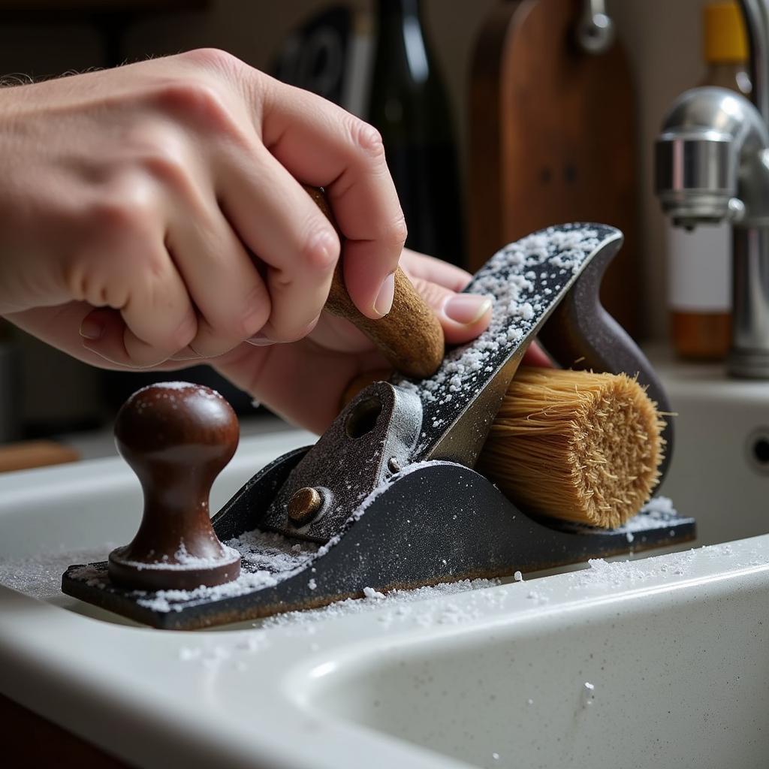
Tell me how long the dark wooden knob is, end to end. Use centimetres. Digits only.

7.0

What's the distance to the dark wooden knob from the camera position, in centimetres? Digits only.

59.5

